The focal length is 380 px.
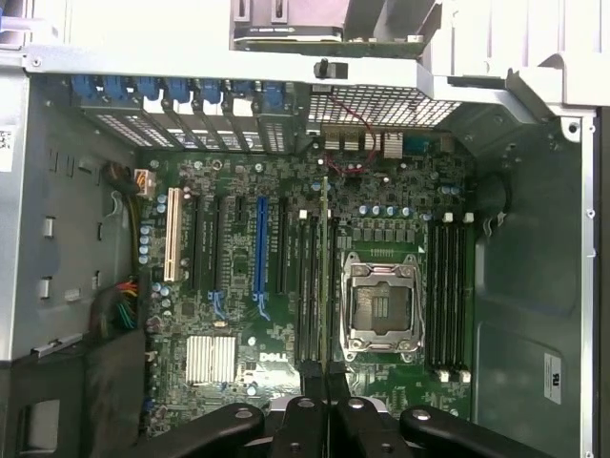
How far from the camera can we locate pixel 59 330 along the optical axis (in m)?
0.25

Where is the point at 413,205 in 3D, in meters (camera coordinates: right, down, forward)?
(0.105, -0.027, 0.363)

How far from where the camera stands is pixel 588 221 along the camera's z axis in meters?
0.22

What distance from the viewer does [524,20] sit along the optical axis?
15.62 inches

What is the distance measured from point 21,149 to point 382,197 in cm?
28.1

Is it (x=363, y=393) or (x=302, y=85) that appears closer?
(x=302, y=85)

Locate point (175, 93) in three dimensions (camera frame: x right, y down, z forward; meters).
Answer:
(-0.083, -0.091, 0.241)

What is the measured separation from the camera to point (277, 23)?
0.36 meters

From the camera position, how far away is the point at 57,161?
0.790 feet

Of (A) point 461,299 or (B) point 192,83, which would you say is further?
(A) point 461,299

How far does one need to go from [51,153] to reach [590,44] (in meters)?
0.52

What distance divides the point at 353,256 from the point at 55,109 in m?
0.26

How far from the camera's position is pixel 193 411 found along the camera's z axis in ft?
1.15

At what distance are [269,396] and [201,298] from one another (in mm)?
112

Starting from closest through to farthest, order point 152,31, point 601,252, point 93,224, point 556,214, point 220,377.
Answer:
point 601,252 < point 556,214 < point 93,224 < point 220,377 < point 152,31

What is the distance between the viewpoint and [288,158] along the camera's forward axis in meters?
0.36

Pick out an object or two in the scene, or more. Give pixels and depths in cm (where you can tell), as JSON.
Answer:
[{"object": "empty processor socket", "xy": [381, 305], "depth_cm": 35.7}, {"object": "ram", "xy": [326, 248]}]

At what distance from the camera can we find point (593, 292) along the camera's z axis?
0.21 meters
